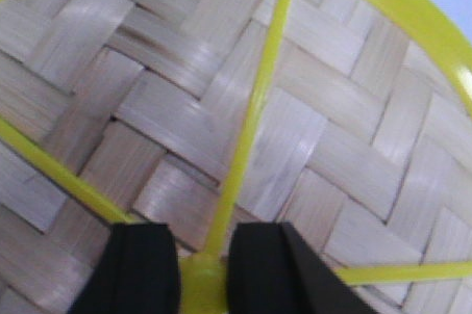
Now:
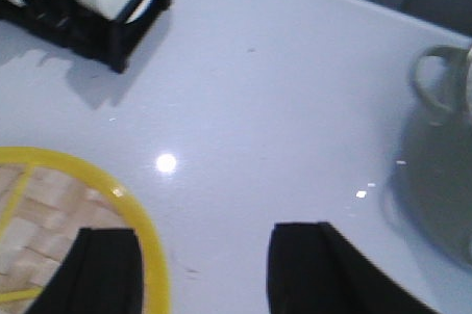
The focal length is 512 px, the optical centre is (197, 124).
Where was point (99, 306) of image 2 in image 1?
on the gripper
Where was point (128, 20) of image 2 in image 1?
out of view
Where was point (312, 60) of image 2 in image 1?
out of view
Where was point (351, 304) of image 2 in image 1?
on the gripper
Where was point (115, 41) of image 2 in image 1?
out of view
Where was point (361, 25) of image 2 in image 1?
out of view
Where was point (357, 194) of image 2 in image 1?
out of view
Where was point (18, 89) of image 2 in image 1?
out of view
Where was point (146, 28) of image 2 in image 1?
out of view
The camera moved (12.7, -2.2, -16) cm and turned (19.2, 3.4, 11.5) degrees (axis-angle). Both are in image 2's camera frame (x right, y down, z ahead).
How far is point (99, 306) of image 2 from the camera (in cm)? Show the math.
Same point in image 1: it moves with the camera, so can't triangulate
Depth by eye ~ 8.5 cm
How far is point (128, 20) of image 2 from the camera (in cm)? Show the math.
Same point in image 1: out of view, so can't triangulate
Depth by eye ~ 51.5 cm
